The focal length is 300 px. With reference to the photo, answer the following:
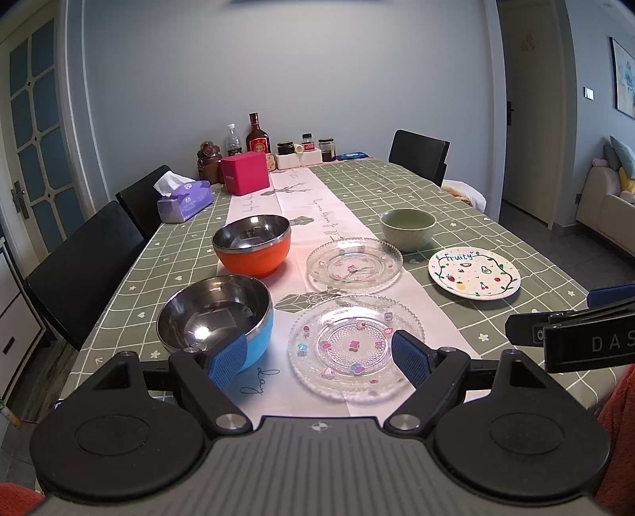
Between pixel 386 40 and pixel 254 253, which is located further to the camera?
pixel 386 40

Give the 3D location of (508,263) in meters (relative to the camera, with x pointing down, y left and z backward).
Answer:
(-0.002, -0.303, -0.401)

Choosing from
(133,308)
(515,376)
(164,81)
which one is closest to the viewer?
(515,376)

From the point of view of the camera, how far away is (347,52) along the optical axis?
1.06 metres

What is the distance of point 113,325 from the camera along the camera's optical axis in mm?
379

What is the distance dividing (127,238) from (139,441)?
2.410ft

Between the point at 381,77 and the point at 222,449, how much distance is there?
1445 mm

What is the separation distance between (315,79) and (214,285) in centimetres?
112.9

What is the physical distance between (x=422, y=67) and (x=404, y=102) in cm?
22.1

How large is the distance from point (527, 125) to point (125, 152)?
3047mm

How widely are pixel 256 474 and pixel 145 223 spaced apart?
2.851 ft

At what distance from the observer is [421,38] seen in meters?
1.05

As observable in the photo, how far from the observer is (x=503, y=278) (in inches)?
15.04

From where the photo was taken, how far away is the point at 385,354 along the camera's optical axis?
30.3cm

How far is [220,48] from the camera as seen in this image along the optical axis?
94.9cm

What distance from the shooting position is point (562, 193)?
5.957 ft

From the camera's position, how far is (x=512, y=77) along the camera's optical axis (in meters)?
1.94

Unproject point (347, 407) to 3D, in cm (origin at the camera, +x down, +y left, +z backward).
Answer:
(13.2, -2.8, -25.2)

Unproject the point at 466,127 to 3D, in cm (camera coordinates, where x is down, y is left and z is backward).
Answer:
(-73.9, -79.2, -131.8)

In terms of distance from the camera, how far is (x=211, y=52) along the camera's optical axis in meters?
0.95

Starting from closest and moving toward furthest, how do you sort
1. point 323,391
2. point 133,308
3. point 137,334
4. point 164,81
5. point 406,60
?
point 323,391 → point 137,334 → point 133,308 → point 164,81 → point 406,60

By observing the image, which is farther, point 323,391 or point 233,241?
point 233,241

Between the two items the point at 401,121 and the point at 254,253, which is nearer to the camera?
the point at 254,253
